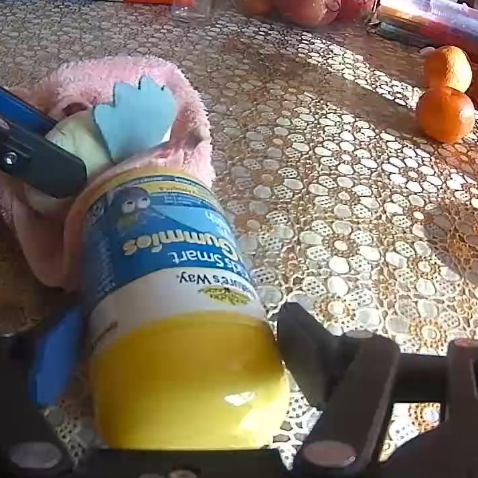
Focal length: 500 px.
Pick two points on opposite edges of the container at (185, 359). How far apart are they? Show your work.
Actual size ≈ 4.8 cm
Opposite edges: (88, 316), (259, 302)
Size in the image = √((259 - 88)² + (316 - 302)²) = 172 px
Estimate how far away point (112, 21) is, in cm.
52.6
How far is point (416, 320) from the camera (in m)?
0.22
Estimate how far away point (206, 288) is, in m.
0.13
